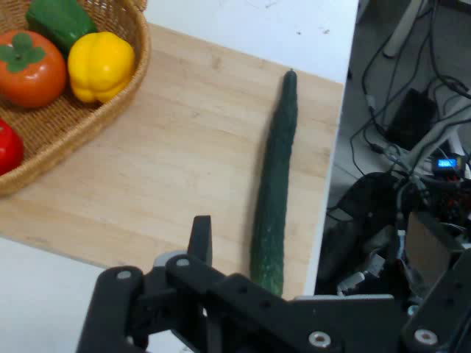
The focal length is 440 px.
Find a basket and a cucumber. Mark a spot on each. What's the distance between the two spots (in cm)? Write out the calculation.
Basket: at (88, 125), depth: about 47.7 cm
Cucumber: at (274, 191), depth: about 51.9 cm
Gap in the image plane: about 21.4 cm
Depth gap = 51.9 - 47.7 = 4.2 cm
Distance = sqrt(gap in the image plane^2 + depth gap^2) = sqrt(21.4^2 + 4.2^2) = 21.8 cm
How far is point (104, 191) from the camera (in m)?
0.53
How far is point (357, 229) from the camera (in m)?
1.11
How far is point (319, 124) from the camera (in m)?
0.62
